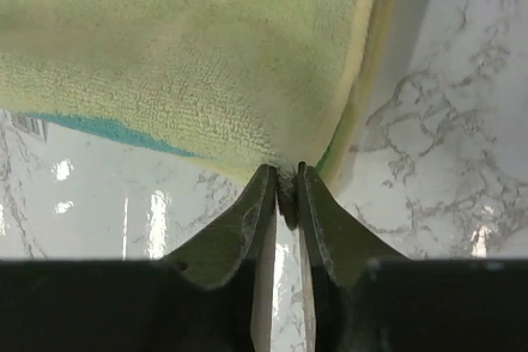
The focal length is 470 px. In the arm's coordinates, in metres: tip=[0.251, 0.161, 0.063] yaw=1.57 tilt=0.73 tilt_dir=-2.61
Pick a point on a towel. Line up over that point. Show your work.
Towel: pixel (196, 18)
Where the gripper would land: (286, 175)
Gap right in the picture ≈ -0.053 m
Gap up in the picture ≈ 0.046 m
Picture right, in the arm's axes = (cos(yaw), sin(yaw)) = (cos(1.57), sin(1.57)) = (0.001, 1.000)
Picture up, in the arm's axes = (-sin(yaw), cos(yaw)) = (-1.000, 0.001)
Move = gap right · picture right + gap up · picture up = -0.053 · (0.001, 1.000) + 0.046 · (-1.000, 0.001) = (-0.046, -0.053) m
New position = tip + move = (0.251, 0.161) + (-0.046, -0.053) = (0.205, 0.108) m
Length of the move = √((-0.046)² + (-0.053)²) = 0.070 m
Already lined up (within 0.02 m)? 0.070 ≥ 0.02, so no
